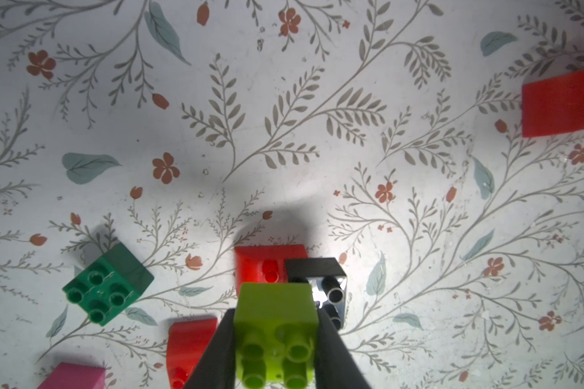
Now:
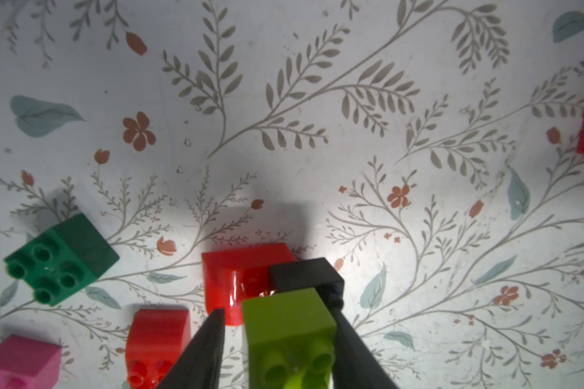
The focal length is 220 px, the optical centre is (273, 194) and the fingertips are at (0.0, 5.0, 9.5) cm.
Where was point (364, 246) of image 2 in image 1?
[362, 239]
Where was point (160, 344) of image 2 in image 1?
[197, 351]
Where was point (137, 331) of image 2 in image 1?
[174, 342]
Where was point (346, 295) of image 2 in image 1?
[352, 285]
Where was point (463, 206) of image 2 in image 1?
[440, 193]
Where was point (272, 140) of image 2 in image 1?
[273, 160]
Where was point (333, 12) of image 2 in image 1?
[310, 57]
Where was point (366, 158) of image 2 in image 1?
[352, 164]
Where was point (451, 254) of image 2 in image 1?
[438, 235]
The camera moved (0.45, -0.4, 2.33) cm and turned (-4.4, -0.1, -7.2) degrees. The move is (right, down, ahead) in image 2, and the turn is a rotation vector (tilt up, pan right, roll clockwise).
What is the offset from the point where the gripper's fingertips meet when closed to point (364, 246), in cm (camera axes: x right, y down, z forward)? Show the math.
Match in image 1: (362, 239)
Lens distortion: small
Corrected for the turn = (362, 239) rotated by (4.4, 0.1, 7.2) degrees = (356, 232)
Disparity in y = 232 - 246 = -14 px
Pixels from centre = 232 - 194 = 38 px
Depth = (focal length × move down - pixels from centre × move ahead) / disparity = (220 × (-0.4) - 38 × 2.33) / (-14) = (-88 - 88.54) / (-14) = -176.54 / (-14) = 12.6 cm
Right of the camera ≈ 5.2 cm
Down from the camera ≈ 2.8 cm
From the fingertips = (right, down, depth) - fingertips = (5.2, 2.8, 12.6) - (0.0, 5.0, 9.5) = (5.2, -2.2, 3.1) cm
If I closed now, would that point be between the fingertips? no
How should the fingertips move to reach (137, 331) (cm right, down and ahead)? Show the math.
Match in image 1: (174, 342)
Lens distortion: small
Corrected for the turn = (174, 342) rotated by (4.4, 0.1, 7.2) degrees = (163, 306)
Disparity in x = 163 - 137 = 26 px
Pixels from centre = 163 - 273 = -110 px
Depth = (focal length × move right - pixels from centre × move ahead) / disparity = (220 × 0.45 - (-110) × 2.33) / 26 = (99 - (-256.3)) / 26 = 355.3 / 26 = 13.7 cm
Right of the camera ≈ -8.5 cm
Down from the camera ≈ 8.0 cm
From the fingertips = (right, down, depth) - fingertips = (-8.5, 8.0, 13.7) - (0.0, 5.0, 9.5) = (-8.5, 3.0, 4.2) cm
If I closed now, would that point be between the fingertips? no
